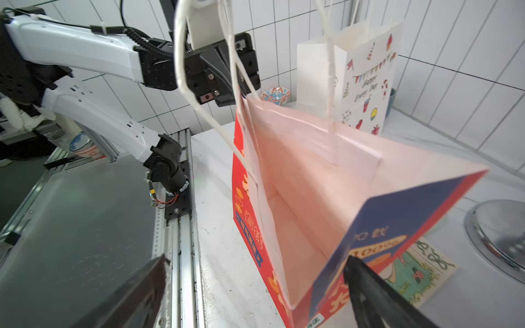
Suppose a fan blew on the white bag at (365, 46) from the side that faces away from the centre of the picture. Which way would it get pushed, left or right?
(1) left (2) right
1

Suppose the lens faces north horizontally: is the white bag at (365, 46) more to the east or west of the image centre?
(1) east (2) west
1

